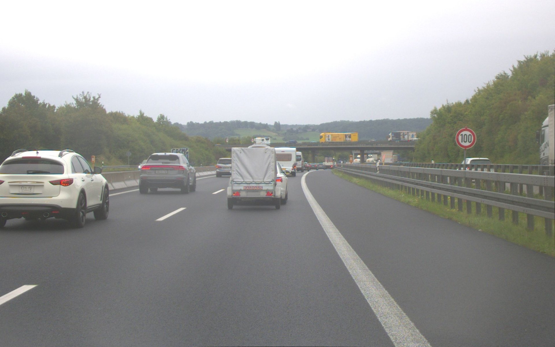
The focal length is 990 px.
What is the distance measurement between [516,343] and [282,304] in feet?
8.91

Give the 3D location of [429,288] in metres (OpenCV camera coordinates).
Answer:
(1.80, 1.37, 11.53)

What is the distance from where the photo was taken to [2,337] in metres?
8.24

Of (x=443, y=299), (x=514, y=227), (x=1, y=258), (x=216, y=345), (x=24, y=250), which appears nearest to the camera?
(x=216, y=345)

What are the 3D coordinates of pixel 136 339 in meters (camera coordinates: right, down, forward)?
(-1.17, 1.41, 8.27)

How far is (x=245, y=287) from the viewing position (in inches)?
450

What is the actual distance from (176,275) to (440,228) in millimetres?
9517

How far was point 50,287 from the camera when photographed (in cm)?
1147

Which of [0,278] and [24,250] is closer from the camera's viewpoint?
[0,278]

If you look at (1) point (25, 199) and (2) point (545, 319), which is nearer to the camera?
(2) point (545, 319)

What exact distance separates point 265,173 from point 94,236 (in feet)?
32.0

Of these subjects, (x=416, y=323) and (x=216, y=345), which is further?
(x=416, y=323)

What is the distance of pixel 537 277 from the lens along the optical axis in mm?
12676

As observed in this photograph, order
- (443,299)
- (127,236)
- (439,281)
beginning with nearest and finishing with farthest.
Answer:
(443,299)
(439,281)
(127,236)

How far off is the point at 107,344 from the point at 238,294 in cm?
309

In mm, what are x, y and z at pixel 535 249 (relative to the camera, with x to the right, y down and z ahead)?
(4297, 1316, 16406)

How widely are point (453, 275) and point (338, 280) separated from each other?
1596 millimetres

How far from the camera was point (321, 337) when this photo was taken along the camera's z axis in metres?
8.38

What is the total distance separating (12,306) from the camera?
999 cm

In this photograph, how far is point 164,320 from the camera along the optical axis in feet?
30.1

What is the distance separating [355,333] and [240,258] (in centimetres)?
634

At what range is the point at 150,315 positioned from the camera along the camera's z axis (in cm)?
948

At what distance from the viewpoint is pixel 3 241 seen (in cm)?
1737
